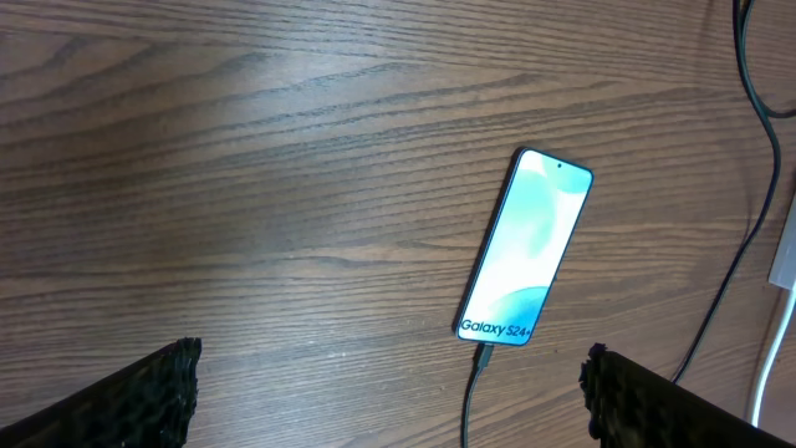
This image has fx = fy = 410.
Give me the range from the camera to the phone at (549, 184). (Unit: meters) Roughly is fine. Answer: Approximately 0.31 meters.
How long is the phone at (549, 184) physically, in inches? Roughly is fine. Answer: 6 inches end to end.
